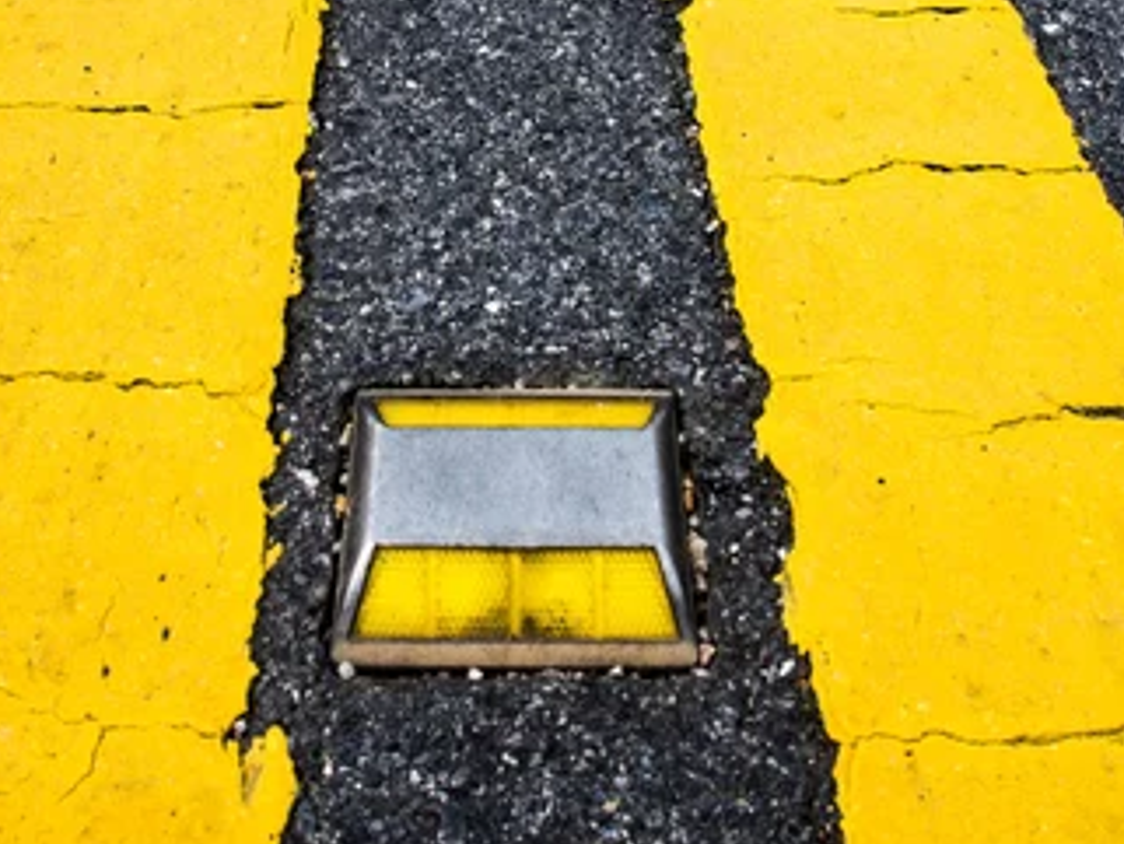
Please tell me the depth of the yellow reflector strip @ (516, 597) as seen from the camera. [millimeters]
Roughly 462 mm.
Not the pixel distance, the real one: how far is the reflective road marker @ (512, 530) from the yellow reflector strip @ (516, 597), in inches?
About 0.8 in.
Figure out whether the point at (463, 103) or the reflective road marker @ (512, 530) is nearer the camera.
the reflective road marker @ (512, 530)
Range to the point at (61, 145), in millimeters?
The depth is 583 mm.
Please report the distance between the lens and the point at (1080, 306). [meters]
About 0.528 m.
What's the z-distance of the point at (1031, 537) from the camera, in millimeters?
Estimated at 472 mm.
